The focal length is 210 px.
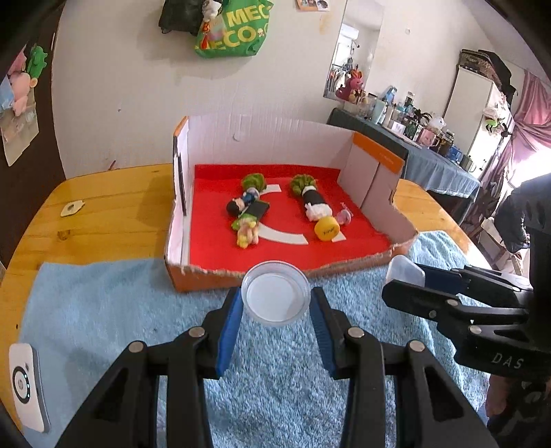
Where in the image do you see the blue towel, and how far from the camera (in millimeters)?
[121, 310], 148 millimeters

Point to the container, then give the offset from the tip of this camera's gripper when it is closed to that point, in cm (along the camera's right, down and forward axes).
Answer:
(405, 271), offset (9.7, -1.1, 0.5)

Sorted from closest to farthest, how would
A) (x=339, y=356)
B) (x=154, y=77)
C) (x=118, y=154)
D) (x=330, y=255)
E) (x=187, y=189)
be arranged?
1. (x=339, y=356)
2. (x=330, y=255)
3. (x=187, y=189)
4. (x=154, y=77)
5. (x=118, y=154)

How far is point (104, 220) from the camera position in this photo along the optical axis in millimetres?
227

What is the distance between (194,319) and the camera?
6.37 inches

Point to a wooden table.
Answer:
(103, 207)

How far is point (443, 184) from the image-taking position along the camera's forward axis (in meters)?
0.914

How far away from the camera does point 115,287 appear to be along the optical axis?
0.161m

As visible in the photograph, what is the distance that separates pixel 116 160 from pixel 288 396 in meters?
1.437

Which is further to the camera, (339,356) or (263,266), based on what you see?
(263,266)

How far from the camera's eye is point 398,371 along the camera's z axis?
6.0cm

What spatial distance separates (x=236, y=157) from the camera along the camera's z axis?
30.5 centimetres

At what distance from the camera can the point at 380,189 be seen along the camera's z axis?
28.2 cm

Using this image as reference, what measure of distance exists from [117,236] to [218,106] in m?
1.065

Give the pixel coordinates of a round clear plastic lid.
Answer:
[276,293]

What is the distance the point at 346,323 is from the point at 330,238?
0.176m

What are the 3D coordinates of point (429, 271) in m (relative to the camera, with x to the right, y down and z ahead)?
(0.120, 0.025, 0.133)

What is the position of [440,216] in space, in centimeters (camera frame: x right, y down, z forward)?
(41.0, -5.5, 40.8)

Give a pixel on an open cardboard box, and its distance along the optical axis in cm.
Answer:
(375,162), 28.0 cm

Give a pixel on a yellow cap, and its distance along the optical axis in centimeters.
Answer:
[327, 229], 24.2 centimeters

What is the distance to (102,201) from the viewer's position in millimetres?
254

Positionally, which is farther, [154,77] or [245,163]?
[154,77]

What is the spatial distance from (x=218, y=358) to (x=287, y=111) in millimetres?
1320
